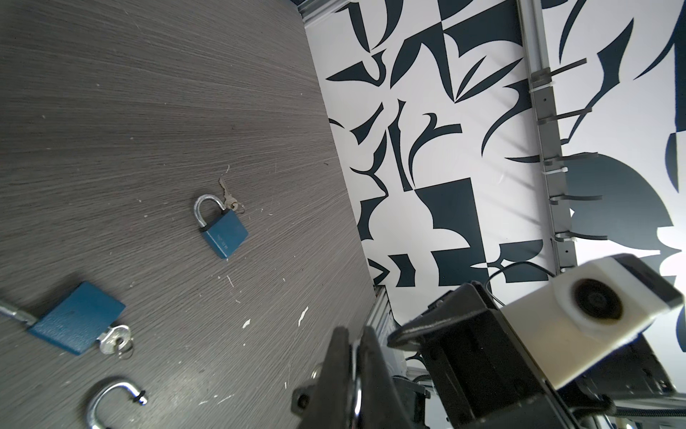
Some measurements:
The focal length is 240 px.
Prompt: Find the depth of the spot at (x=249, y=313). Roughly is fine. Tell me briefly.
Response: Close to 315 mm.

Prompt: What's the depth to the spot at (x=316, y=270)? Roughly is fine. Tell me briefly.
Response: That's 456 mm.

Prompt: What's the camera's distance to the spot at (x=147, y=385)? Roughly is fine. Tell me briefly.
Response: The camera is 213 mm from the spot at (x=147, y=385).

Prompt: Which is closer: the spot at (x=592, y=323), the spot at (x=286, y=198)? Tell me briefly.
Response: It's the spot at (x=592, y=323).

